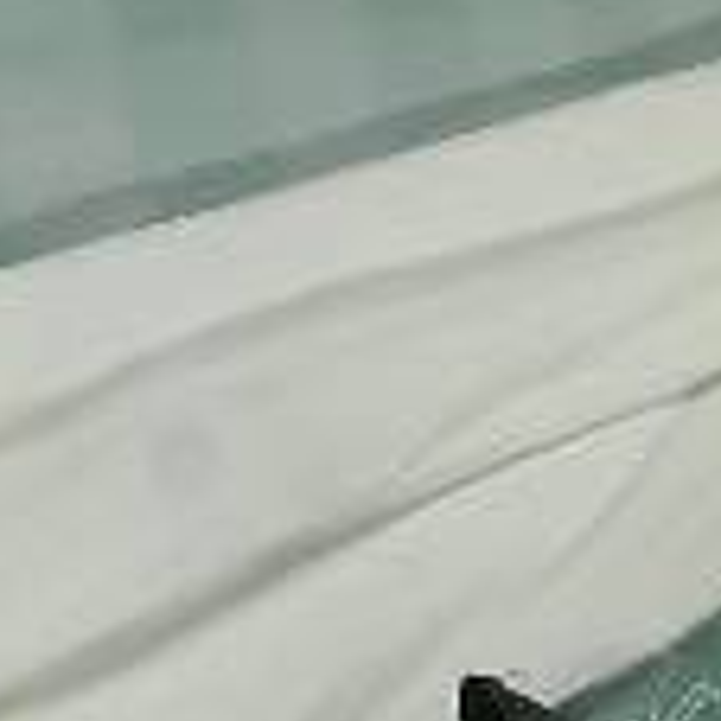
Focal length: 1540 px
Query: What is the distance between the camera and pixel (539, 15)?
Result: The depth is 43.5 centimetres.
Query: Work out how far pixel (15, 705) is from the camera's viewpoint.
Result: It's roughly 32.1 centimetres from the lens.
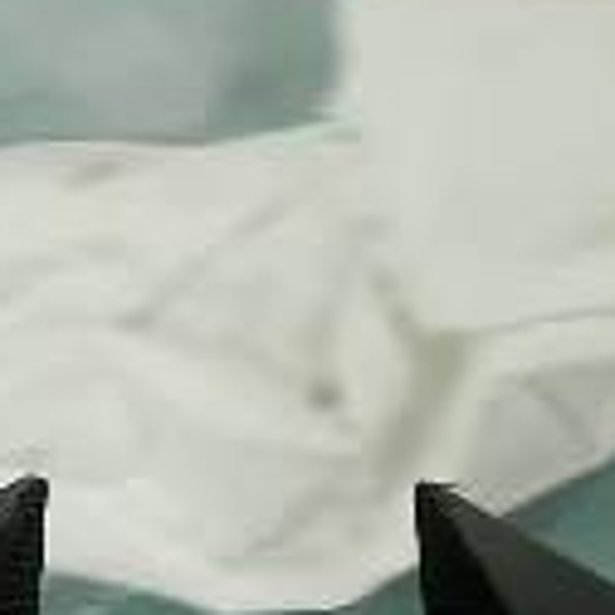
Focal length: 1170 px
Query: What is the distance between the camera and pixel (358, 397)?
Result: The depth is 38.4 centimetres.
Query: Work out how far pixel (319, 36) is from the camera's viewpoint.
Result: It's roughly 35.7 centimetres from the lens.
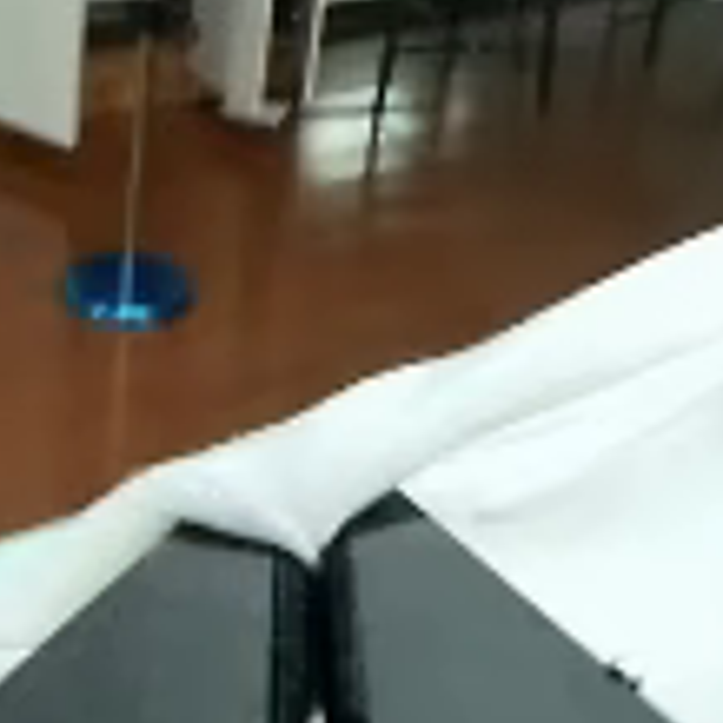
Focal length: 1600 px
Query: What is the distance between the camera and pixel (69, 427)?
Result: The depth is 202.7 centimetres.
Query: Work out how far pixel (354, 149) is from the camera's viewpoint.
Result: It's roughly 287.4 centimetres from the lens.
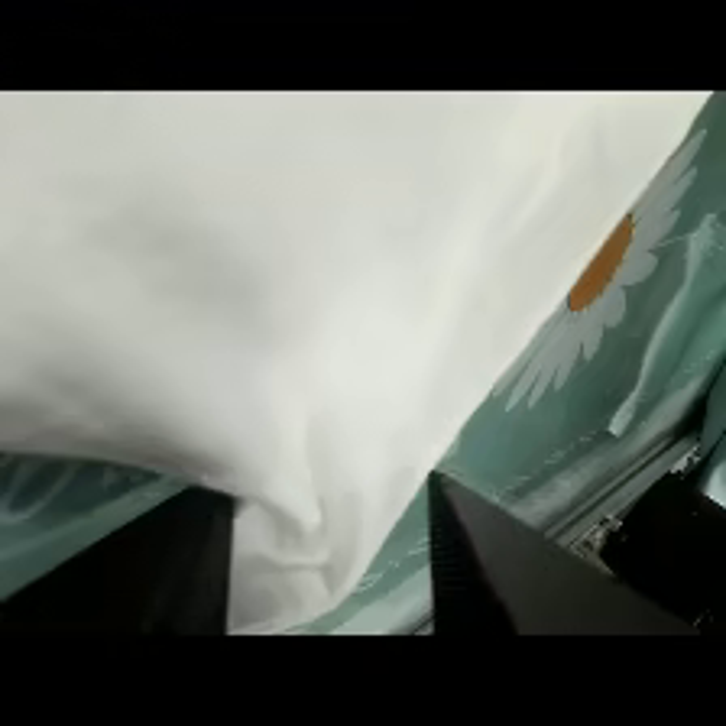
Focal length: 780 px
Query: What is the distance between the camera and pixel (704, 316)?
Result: The depth is 31.9 centimetres.
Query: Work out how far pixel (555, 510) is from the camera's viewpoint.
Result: It's roughly 34.0 centimetres from the lens.
